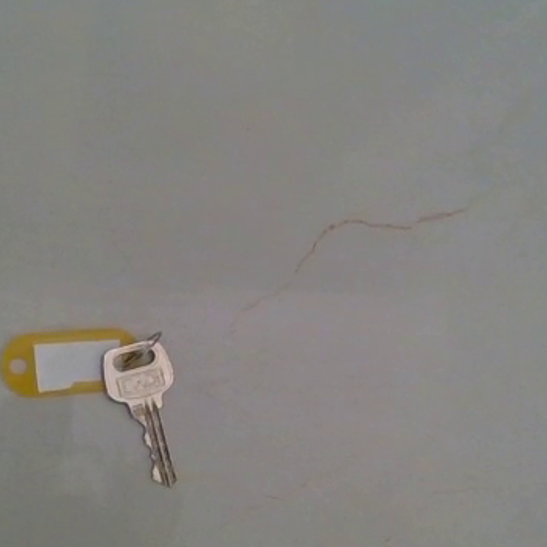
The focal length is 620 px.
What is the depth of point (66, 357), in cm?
21.4
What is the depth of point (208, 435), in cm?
22.7
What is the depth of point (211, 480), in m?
0.225
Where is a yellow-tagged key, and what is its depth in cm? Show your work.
Location: (44, 363)
Opposite edges: (66, 332), (70, 393)
Apparent span = √((70 - 66)² + (393 - 332)²) = 61 px
Physical span ≈ 2.1 cm
Depth = focal length × physical span / apparent span = 620 × 2.1 / 61 = 21.3 cm
